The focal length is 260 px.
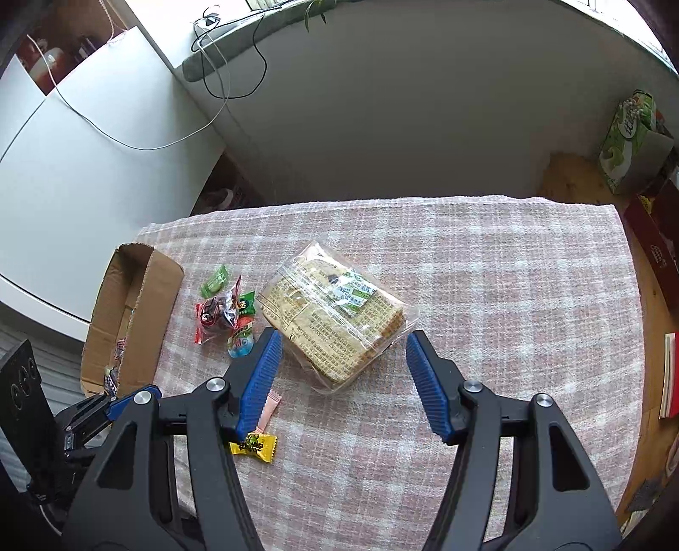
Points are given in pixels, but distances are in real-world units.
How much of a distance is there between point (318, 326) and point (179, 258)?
10.96 inches

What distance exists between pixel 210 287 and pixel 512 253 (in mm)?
331

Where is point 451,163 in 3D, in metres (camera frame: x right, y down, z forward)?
(0.299, -0.285, 0.627)

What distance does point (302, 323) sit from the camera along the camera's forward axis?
191 millimetres

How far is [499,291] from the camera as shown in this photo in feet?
0.649

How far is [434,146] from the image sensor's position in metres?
0.588

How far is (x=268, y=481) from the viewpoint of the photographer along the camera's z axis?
17.8cm

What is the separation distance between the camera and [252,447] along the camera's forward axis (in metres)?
0.188

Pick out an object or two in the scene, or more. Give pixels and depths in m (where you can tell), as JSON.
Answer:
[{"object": "checked cloth", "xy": [487, 263], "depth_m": 0.211}, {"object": "green tissue box", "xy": [632, 140]}]

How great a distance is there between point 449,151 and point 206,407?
70.9cm

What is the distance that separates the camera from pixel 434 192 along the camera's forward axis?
739 mm

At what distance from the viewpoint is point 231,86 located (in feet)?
1.603

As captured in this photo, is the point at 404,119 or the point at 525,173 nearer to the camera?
the point at 404,119

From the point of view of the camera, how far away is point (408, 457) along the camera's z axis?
0.162 metres

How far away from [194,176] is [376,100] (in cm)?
50.8

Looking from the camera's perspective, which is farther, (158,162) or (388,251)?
(158,162)

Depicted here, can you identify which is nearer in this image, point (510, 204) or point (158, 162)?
point (510, 204)

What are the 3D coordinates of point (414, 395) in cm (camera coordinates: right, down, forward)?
(5.8, 10.1, 18.5)
